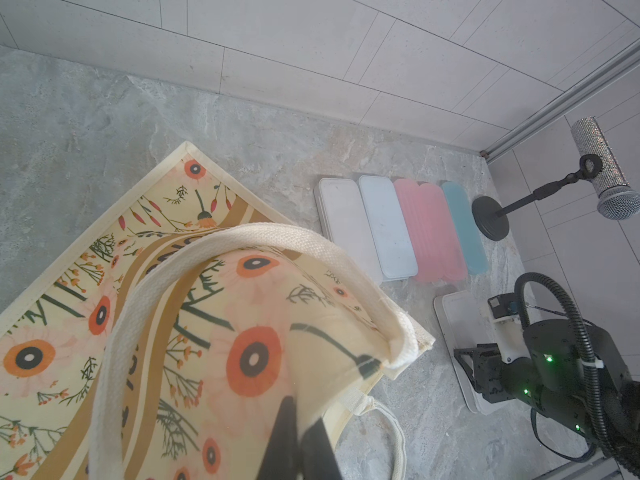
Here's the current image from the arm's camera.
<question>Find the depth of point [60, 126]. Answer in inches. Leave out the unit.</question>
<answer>14.3</answer>
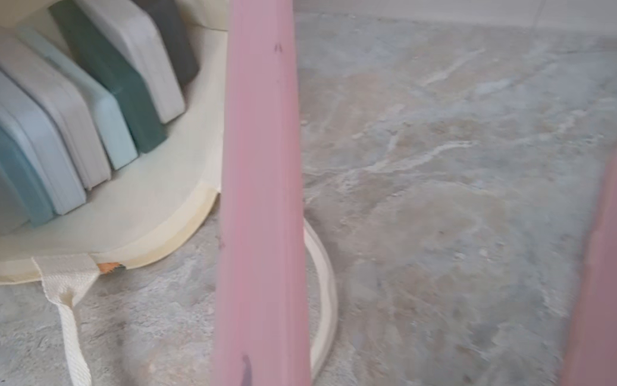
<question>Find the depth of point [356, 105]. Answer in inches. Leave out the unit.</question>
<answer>15.9</answer>
